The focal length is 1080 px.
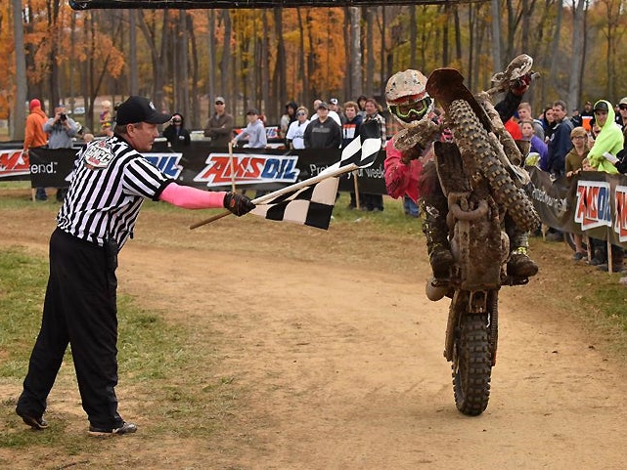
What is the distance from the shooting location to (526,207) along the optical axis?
267 inches

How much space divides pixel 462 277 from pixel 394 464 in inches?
56.2

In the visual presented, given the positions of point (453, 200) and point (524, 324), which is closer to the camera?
point (453, 200)

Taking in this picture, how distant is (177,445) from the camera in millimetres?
6745

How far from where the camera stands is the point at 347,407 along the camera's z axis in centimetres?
778

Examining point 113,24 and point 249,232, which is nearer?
point 249,232

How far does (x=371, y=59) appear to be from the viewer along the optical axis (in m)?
46.4

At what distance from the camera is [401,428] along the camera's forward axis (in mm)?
7165

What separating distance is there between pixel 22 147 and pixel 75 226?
61.9 feet

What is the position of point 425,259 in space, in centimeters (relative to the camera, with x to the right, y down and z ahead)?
(167, 36, 1591)

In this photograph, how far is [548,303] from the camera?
1245 centimetres

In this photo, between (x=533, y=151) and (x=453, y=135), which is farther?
(x=533, y=151)

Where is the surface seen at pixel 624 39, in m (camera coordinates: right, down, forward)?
(17.99, -11.32, 62.00)

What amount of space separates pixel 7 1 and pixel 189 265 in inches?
1530

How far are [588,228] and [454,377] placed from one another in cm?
712

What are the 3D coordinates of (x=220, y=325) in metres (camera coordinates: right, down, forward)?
(-0.96, 0.94, 11.11)

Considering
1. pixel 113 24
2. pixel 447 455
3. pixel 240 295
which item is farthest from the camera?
pixel 113 24

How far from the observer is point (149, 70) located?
7765cm

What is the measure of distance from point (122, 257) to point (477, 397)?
9.45 metres

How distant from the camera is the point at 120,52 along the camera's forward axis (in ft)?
200

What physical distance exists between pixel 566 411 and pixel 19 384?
13.8 ft

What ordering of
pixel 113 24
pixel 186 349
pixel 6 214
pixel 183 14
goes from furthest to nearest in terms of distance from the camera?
pixel 113 24, pixel 183 14, pixel 6 214, pixel 186 349

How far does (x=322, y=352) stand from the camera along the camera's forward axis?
9.80m
